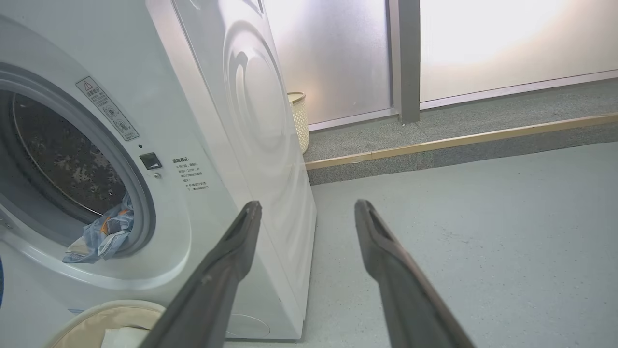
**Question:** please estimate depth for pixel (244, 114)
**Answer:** about 395 mm

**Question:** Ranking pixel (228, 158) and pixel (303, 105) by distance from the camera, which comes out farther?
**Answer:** pixel (303, 105)

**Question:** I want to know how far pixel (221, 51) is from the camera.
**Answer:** about 346 mm

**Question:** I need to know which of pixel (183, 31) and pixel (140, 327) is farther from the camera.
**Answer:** pixel (140, 327)

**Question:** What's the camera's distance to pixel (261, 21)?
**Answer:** about 513 mm

